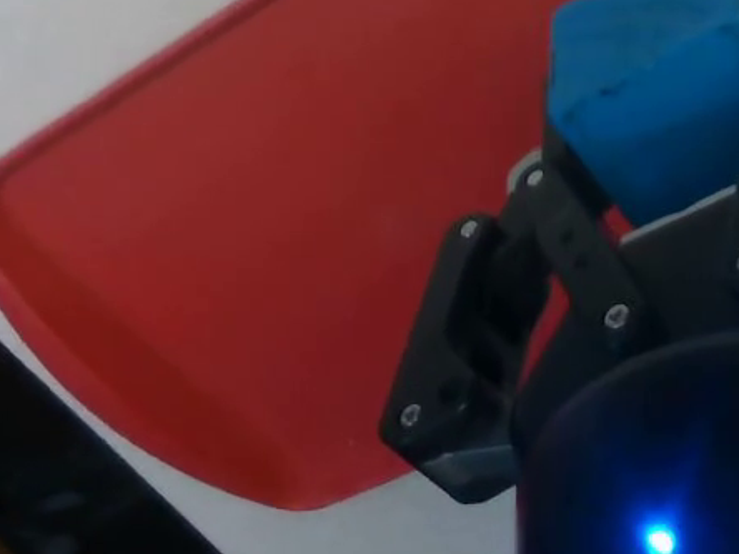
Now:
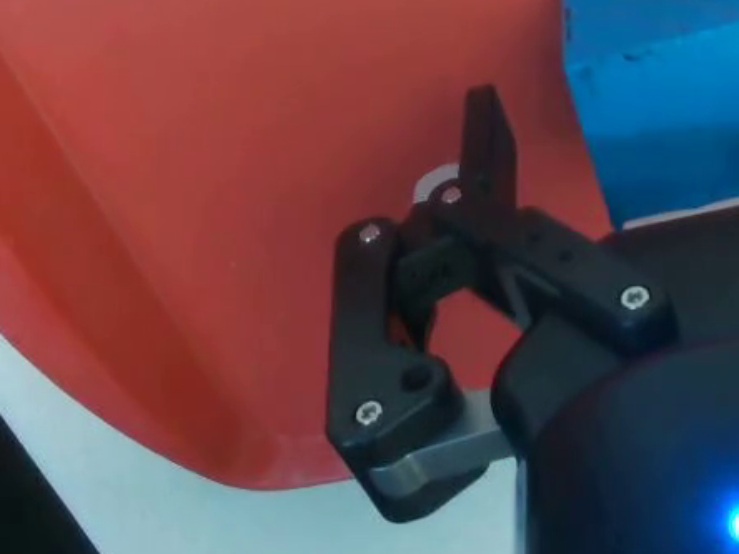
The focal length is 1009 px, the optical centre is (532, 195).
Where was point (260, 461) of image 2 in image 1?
[298, 493]
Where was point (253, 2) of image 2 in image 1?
[185, 227]
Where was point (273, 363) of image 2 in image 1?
[284, 428]
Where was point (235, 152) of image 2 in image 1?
[209, 308]
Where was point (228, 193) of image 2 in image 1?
[216, 332]
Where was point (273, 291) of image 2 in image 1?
[264, 384]
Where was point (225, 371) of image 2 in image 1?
[257, 439]
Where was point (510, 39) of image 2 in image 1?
[322, 212]
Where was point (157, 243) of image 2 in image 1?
[189, 369]
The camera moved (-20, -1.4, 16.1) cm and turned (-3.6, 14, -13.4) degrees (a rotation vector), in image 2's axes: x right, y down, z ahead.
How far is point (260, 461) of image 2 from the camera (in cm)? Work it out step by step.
Same point in image 1: (298, 493)
Lens distortion: small
Corrected for the turn = (298, 493) rotated by (3.6, -14, 13.4) degrees = (-39, 354)
Disparity in x = -39 - 260 = -299 px
Pixels from centre = -39 - 532 = -571 px
Depth = (focal length · move right - pixels from centre · move ahead) / disparity = (1009 · (-20) - (-571) · 16.1) / (-299) = (-20180 - (-9193.1)) / (-299) = -10986.9 / (-299) = 36.7 cm
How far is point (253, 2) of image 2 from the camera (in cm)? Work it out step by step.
Same point in image 1: (185, 227)
Lens distortion: small
Corrected for the turn = (185, 227) rotated by (3.6, -14, 13.4) degrees = (-112, 41)
Disparity in x = -112 - 253 = -365 px
Pixels from centre = -112 - 532 = -644 px
Depth = (focal length · move right - pixels from centre · move ahead) / disparity = (1009 · (-20) - (-644) · 16.1) / (-365) = (-20180 - (-10368.4)) / (-365) = -9811.6 / (-365) = 26.9 cm
